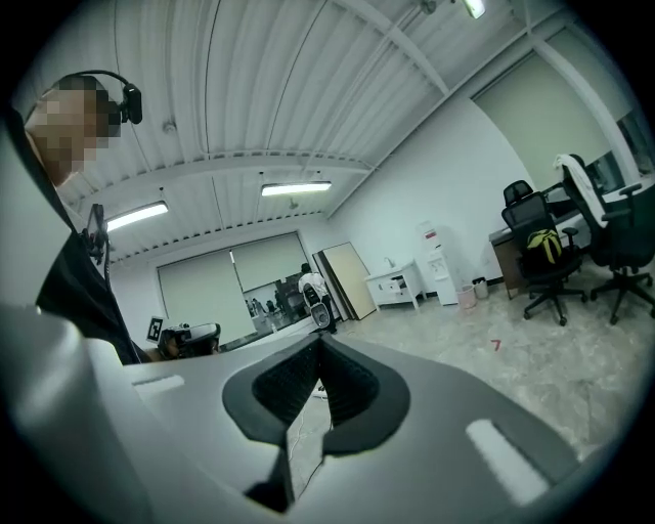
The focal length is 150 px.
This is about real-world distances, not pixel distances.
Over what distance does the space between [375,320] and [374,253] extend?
153.3 cm

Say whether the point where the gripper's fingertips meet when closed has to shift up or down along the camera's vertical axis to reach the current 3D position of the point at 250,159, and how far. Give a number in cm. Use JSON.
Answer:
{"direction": "up", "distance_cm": 129.9}

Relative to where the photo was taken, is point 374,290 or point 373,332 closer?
point 373,332

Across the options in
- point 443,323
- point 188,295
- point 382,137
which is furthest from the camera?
point 188,295

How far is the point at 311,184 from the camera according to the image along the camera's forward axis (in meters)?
2.232

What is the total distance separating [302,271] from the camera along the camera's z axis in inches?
126.39

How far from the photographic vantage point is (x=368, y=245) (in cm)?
357.1

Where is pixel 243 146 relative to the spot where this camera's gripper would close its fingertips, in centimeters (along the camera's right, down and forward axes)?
(-96.3, -138.1, 135.8)

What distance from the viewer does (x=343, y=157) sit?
2362 mm

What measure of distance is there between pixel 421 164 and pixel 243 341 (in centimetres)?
469.7

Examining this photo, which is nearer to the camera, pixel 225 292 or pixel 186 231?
pixel 186 231

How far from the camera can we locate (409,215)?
2539mm

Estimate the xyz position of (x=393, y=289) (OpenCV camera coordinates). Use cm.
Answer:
(118.0, 52.4, 250.0)

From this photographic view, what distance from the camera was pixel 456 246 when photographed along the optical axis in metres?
1.991

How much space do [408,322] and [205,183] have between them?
140.01 inches

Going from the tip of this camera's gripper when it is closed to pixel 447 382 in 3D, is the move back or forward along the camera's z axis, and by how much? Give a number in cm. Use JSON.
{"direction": "back", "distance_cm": 5.2}

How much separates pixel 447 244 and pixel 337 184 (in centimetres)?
247.4

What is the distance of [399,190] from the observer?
2552 mm

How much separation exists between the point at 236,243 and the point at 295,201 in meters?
1.605

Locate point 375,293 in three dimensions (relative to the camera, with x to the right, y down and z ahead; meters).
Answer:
(1.072, 0.738, 3.165)

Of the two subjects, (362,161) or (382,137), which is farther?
(362,161)

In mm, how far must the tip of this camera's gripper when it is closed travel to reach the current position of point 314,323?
3707

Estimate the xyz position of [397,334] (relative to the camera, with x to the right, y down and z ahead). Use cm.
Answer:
(102.0, 106.0, 192.3)

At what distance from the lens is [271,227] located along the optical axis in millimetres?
3585

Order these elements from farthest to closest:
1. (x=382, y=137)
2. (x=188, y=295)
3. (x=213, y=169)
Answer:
1. (x=188, y=295)
2. (x=382, y=137)
3. (x=213, y=169)

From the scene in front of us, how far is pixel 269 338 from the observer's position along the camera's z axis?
2999mm

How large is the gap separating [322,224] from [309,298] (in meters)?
2.254
